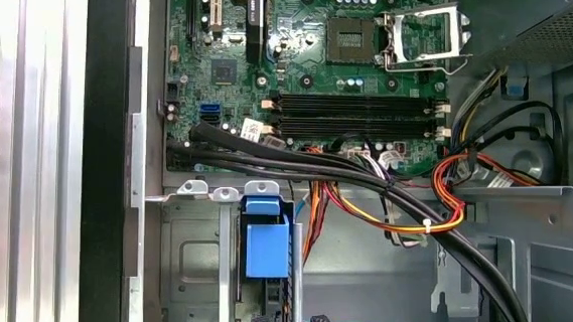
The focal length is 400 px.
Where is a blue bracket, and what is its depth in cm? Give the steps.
Location: (266, 240)
Edge pixels: (267, 197), (267, 278)
Size in pixels = 278 - 197 = 81 px
Actual size ≈ 4.0 cm
Depth = focal length * actual size / size in pixels = 400 * 4.0 / 81 = 19.8 cm
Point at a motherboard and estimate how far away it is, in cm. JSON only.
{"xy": [278, 39], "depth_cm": 35.0}
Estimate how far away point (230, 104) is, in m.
0.343
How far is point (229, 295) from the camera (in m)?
0.201
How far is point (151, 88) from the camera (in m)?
0.301
